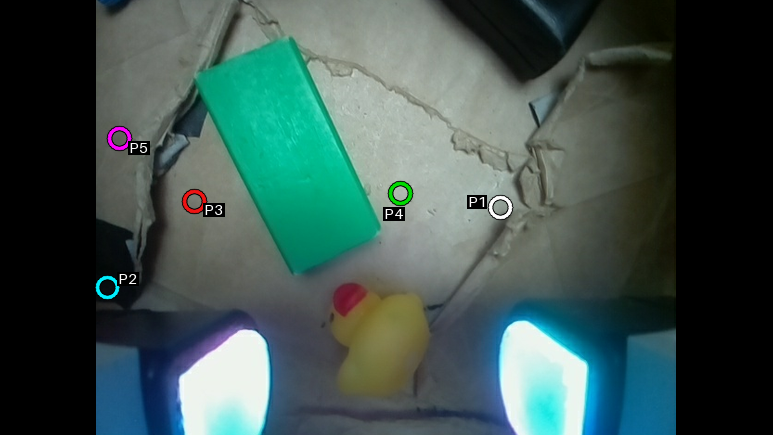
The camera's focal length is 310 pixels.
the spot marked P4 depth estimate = 102 mm.
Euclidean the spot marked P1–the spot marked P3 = 101 mm.
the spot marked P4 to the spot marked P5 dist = 92 mm.
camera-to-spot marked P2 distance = 89 mm.
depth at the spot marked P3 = 95 mm.
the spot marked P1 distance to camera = 104 mm.
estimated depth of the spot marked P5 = 87 mm.
